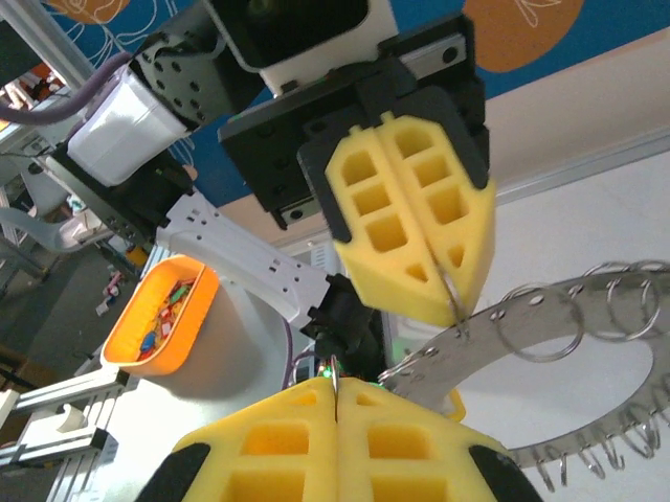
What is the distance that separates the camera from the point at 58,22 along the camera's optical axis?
21.97 inches

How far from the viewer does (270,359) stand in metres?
0.643

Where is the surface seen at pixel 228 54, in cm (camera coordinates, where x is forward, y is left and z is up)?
(21.9, 5.6, 10.5)

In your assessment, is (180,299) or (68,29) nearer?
(68,29)

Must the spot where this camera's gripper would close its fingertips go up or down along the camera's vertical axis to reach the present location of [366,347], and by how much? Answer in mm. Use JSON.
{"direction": "down", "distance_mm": 88}

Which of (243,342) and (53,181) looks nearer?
(243,342)

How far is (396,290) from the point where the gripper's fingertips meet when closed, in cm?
3.8

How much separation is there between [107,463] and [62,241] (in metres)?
1.340

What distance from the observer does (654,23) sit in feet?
1.871

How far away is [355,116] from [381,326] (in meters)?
0.472

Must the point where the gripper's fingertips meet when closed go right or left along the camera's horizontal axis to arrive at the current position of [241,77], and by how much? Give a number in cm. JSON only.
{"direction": "left", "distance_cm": 5.3}

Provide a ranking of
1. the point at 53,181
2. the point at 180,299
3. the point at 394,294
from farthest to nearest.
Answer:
the point at 53,181 → the point at 180,299 → the point at 394,294

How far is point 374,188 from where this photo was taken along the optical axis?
12.5 cm

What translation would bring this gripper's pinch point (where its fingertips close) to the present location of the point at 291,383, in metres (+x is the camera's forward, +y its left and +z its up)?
(0.502, 0.061, -0.158)

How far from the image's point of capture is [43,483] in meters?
0.686

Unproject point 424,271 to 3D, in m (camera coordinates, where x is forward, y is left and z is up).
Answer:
(0.115, -0.026, -0.006)

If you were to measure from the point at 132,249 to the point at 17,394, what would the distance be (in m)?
2.032

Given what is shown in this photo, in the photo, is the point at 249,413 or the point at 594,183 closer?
the point at 249,413

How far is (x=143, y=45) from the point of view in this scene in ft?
0.782

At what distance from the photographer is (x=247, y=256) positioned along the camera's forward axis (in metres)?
0.457

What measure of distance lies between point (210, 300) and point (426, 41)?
716 mm

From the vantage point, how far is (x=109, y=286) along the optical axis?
106.18 inches

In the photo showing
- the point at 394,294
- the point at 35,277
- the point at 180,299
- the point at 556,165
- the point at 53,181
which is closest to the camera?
the point at 394,294

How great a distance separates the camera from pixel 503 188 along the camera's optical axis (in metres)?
0.696

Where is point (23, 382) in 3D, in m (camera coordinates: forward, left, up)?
(1.470, 1.117, -0.474)

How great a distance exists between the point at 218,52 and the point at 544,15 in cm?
53.5

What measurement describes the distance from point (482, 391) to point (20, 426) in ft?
2.939
